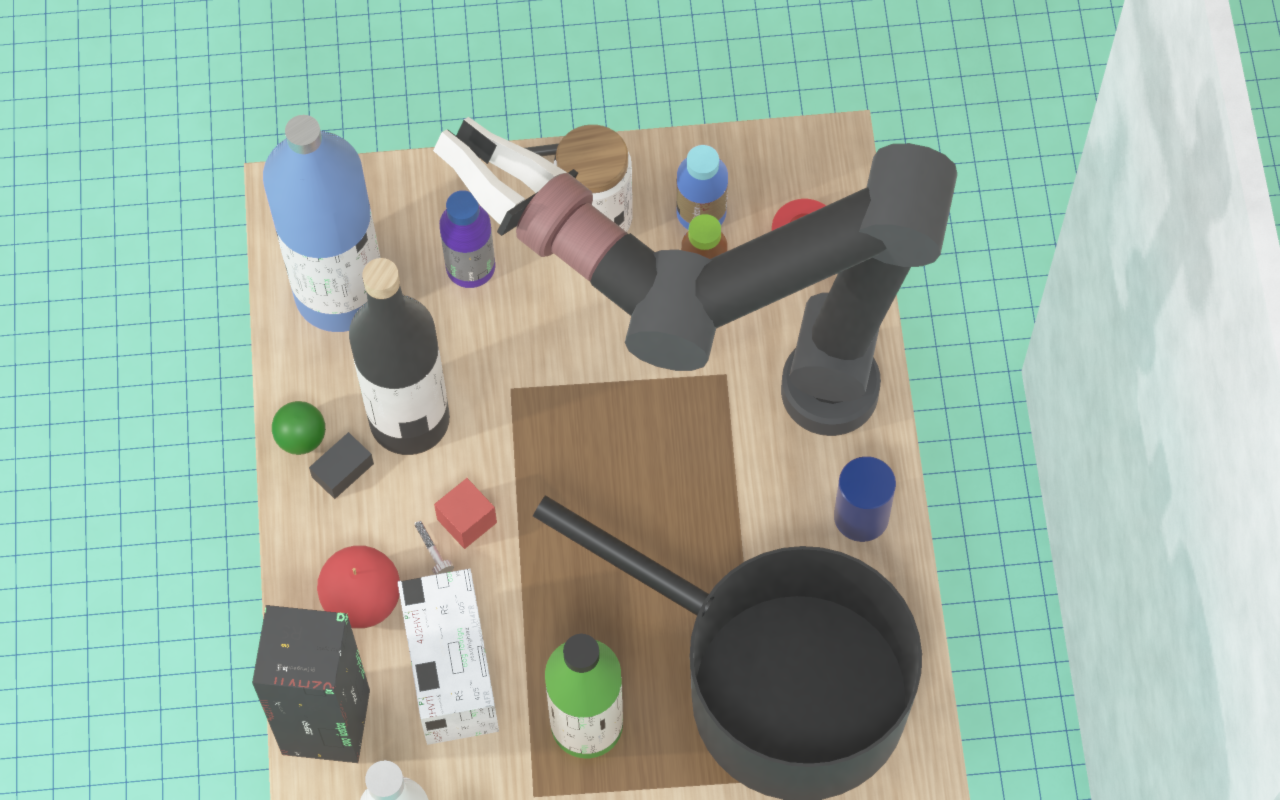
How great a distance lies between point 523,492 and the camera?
8.624ft

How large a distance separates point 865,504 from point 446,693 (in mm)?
408

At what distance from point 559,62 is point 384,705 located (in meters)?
1.28

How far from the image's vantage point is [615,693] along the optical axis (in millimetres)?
2405

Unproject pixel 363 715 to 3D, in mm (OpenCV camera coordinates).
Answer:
(-246, 280, 2525)

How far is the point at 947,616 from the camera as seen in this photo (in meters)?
3.31

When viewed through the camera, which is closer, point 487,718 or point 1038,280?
point 487,718

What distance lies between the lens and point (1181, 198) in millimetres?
2509

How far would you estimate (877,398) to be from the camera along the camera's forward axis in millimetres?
2640

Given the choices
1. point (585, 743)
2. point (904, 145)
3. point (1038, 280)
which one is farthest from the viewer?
point (1038, 280)

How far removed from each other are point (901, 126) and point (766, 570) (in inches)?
46.92

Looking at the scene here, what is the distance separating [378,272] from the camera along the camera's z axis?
2387mm

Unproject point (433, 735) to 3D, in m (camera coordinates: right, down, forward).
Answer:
(-0.182, 0.296, 2.510)

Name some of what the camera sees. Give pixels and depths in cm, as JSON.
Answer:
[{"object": "bottle", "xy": [398, 365], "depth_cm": 247.1}, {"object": "ball", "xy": [298, 427], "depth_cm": 260.6}]

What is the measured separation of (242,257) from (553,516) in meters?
1.15

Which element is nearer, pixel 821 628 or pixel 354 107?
pixel 821 628

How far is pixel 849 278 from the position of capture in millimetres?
2408

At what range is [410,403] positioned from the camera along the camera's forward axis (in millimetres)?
2542
